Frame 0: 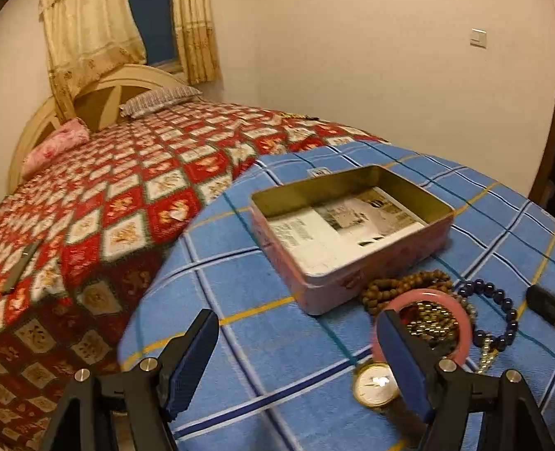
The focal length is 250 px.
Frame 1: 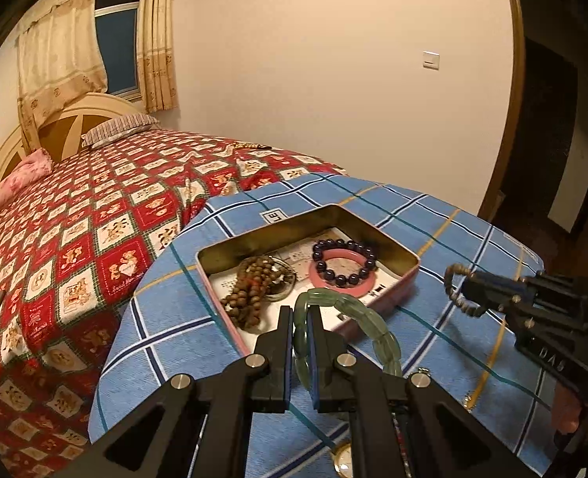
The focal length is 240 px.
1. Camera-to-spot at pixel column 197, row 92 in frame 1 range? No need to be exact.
77in
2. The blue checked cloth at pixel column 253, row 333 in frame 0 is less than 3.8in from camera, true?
No
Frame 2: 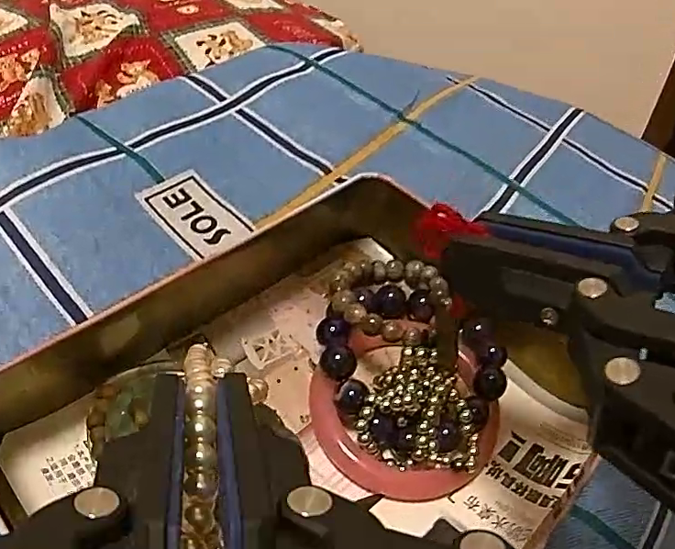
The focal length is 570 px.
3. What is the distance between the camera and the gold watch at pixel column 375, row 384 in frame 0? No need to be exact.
6in
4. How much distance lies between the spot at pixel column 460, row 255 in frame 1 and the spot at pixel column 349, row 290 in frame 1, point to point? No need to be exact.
8in
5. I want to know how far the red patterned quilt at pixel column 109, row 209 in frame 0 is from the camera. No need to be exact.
16in
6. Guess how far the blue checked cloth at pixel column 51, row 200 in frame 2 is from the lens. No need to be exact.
9in
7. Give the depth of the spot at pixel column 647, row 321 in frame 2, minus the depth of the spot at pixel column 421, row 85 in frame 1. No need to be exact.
-33in
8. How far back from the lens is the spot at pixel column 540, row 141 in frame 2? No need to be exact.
14in
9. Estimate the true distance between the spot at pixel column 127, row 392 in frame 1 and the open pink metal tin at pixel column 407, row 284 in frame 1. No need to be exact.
11in
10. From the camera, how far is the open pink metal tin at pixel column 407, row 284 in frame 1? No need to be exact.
9in
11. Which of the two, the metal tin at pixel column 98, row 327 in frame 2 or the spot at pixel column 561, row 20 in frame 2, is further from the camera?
The spot at pixel column 561, row 20 in frame 2
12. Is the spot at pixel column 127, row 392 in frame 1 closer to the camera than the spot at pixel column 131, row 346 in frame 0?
Yes
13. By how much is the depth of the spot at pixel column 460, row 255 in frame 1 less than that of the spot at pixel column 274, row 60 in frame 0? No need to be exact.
64in
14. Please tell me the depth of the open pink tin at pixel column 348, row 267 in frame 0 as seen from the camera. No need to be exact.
8in
